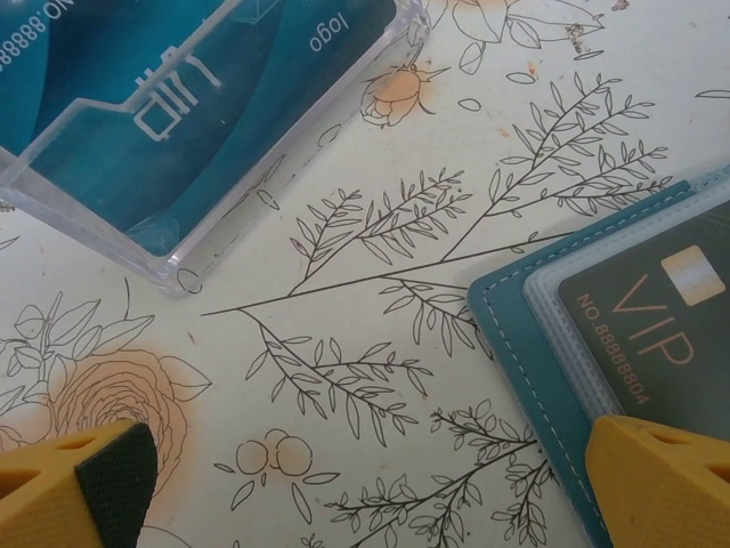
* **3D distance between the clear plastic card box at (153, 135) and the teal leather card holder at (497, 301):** 8.8 centimeters
